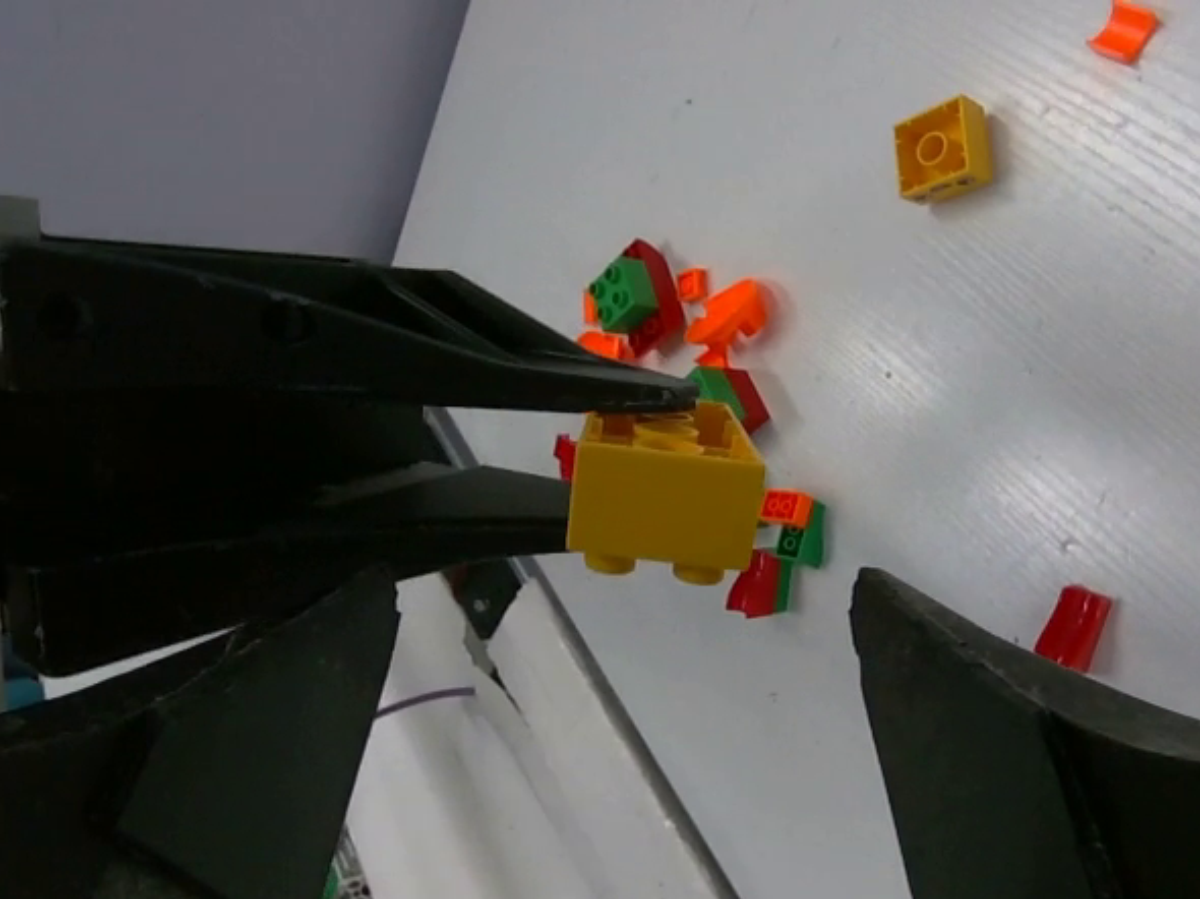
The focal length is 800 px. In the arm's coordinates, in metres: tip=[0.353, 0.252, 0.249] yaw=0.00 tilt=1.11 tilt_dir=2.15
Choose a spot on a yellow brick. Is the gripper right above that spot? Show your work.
Yellow brick: pixel (664, 495)
Where the gripper would land: (1101, 520)
Error right in the image ≈ 0.017 m (measured in the arm's xy plane; from this camera angle, the point appears left of the landing spot)
Error up in the image ≈ 0.017 m
Image right, in the arm's axes = (cos(yaw), sin(yaw)) = (cos(0.00), sin(0.00)) = (1.000, 0.000)
Image up, in the arm's axes = (-sin(yaw), cos(yaw)) = (0.000, 1.000)
Move = error right × image right + error up × image up = 0.017 × (1.000, 0.000) + 0.017 × (0.000, 1.000) = (0.017, 0.017) m
Target = tip + move = (0.353, 0.252) + (0.017, 0.017) = (0.370, 0.269) m
Distance to move = √(0.017² + 0.017²) = 0.024 m
Lined up (within 0.02 m)? 0.024 ≥ 0.02, so no
